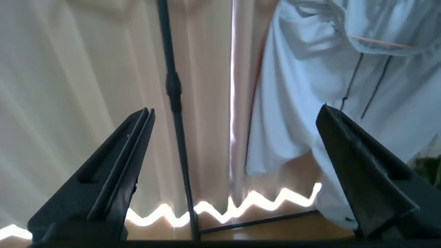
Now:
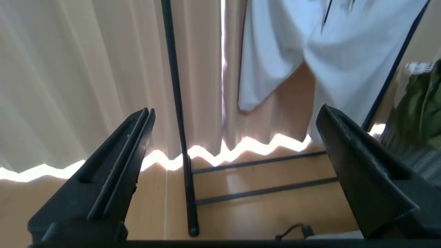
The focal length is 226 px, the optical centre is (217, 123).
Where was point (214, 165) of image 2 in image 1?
[222, 222]
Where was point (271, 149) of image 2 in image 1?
[277, 204]
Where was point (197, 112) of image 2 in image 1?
[205, 176]
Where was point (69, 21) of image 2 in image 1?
[82, 111]
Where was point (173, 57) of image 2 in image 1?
[184, 150]
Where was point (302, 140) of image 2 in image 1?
[308, 197]
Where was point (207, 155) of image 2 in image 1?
[214, 212]
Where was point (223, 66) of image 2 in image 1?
[232, 141]
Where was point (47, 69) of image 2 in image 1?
[60, 150]
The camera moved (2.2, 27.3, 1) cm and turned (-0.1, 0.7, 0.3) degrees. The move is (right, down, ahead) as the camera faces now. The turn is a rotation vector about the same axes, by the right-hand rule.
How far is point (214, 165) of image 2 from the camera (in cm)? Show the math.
Match in image 1: (222, 222)
Lens distortion: small
Without the rotation = (222, 222) rotated by (0.1, -0.7, -0.3) degrees = (220, 221)
Disparity in y = 221 - 165 = 56 px
Pixels from centre = 221 - 123 = 98 px
Depth = (focal length * move down - pixels from centre * move ahead) / disparity = (226 * 27.3 - 98 * 1) / 56 = (6169.8 - 98) / 56 = 6071.8 / 56 = 108.4 cm
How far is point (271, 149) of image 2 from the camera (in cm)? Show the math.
Match in image 1: (277, 204)
Lens distortion: small
Without the rotation = (277, 204) rotated by (0.1, -0.7, -0.3) degrees = (274, 203)
Disparity in y = 203 - 149 = 54 px
Pixels from centre = 203 - 123 = 80 px
Depth = (focal length * move down - pixels from centre * move ahead) / disparity = (226 * 27.3 - 80 * 1) / 54 = (6169.8 - 80) / 54 = 6089.8 / 54 = 112.8 cm
